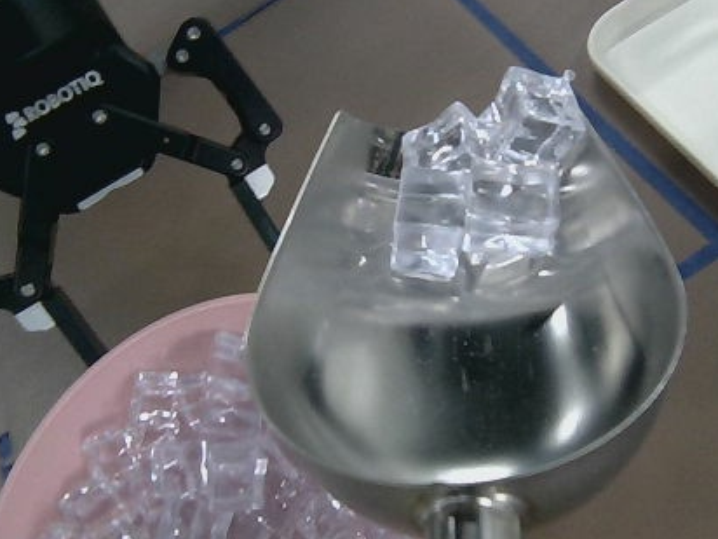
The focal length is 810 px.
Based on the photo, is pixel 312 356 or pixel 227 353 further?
pixel 227 353

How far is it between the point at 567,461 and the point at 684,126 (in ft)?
1.13

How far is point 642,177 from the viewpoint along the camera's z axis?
43.7 centimetres

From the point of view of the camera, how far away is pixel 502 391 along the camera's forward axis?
0.539 feet

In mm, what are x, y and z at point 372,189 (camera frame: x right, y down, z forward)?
(3, -20, 207)

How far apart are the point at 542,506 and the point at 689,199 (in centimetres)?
30.6

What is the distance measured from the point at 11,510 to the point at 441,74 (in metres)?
0.37

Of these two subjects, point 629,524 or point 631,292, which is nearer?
point 631,292

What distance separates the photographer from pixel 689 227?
1.336ft

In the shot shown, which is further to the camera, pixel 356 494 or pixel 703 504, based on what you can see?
pixel 703 504

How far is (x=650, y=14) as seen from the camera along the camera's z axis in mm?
505

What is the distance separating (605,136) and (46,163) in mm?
306

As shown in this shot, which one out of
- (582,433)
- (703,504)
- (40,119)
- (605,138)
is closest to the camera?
(582,433)

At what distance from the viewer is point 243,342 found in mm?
372

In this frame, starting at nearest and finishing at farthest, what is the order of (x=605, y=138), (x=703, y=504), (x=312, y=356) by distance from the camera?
(x=312, y=356)
(x=703, y=504)
(x=605, y=138)

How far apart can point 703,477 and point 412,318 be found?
0.22 meters

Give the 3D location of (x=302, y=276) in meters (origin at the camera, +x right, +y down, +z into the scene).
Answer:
(-0.013, 0.002, 0.193)

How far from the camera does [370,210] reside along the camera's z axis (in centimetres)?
20.2

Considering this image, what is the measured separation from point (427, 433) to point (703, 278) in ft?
0.91

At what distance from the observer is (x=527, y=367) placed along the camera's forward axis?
16.6 centimetres

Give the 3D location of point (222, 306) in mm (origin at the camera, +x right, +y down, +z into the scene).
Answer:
(-60, 16, 359)

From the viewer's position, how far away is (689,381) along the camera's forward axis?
36.3cm

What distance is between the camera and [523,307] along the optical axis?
0.570 feet
